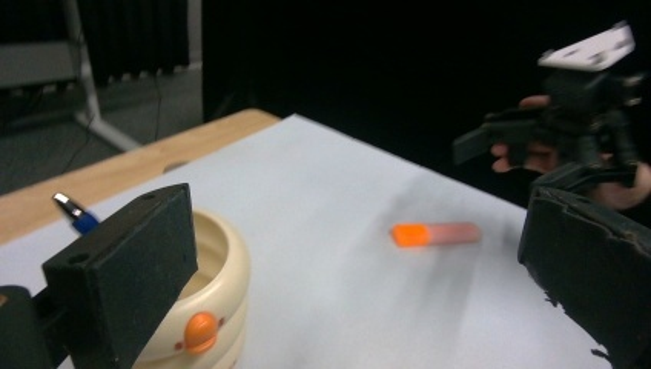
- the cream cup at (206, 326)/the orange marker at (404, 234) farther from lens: the orange marker
